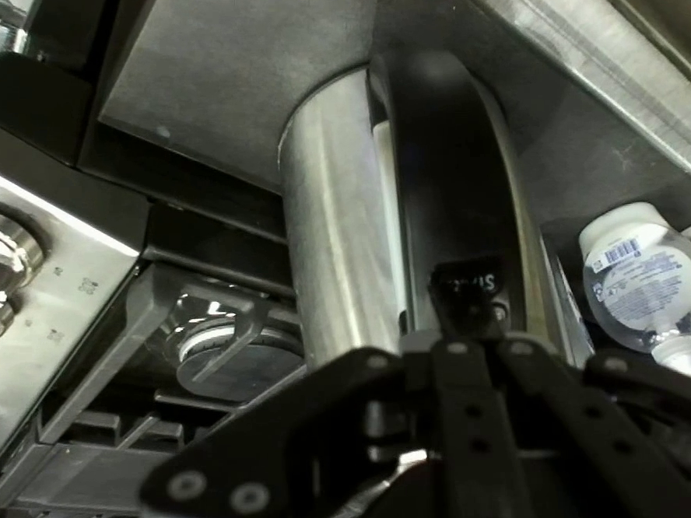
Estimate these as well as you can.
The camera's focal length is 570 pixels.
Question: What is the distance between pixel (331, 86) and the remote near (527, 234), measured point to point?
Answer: I can't spot any remote.

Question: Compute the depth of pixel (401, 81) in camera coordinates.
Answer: 22 cm.

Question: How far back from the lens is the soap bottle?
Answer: 43 cm.

